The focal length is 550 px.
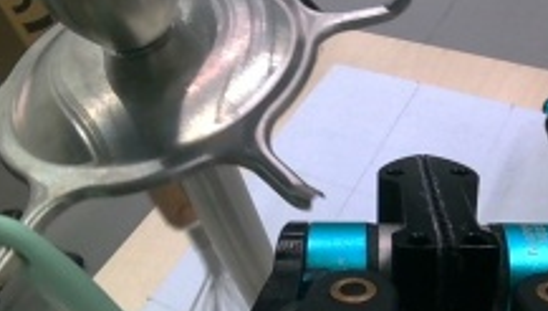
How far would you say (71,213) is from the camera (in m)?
1.565

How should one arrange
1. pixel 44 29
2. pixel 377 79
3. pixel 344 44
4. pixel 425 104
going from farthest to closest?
1. pixel 44 29
2. pixel 344 44
3. pixel 377 79
4. pixel 425 104

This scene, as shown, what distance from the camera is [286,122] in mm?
707

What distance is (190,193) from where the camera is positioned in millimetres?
181

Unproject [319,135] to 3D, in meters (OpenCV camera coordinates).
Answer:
(0.058, -0.025, 0.674)

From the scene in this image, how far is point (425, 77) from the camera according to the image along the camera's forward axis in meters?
0.730

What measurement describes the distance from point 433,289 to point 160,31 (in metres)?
0.092

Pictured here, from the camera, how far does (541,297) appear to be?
0.064 metres

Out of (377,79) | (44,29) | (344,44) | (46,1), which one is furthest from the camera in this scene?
(44,29)

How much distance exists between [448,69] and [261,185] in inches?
12.22

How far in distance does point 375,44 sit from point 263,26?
2.262ft

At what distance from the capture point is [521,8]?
5.790 ft

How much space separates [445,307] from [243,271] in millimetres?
136

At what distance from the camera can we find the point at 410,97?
68.8 centimetres

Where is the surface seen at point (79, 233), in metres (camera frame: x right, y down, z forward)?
(-0.493, 0.205, 1.512)

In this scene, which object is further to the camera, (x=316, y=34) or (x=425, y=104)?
(x=425, y=104)

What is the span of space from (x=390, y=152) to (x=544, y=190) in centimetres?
17.8

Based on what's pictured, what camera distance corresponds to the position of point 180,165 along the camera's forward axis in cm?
12.3

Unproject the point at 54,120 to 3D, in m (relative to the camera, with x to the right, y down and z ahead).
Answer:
(-0.051, -0.008, 0.141)

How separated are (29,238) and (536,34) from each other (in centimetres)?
182.8

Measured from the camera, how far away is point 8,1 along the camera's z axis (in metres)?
1.572

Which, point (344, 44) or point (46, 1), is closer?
point (46, 1)
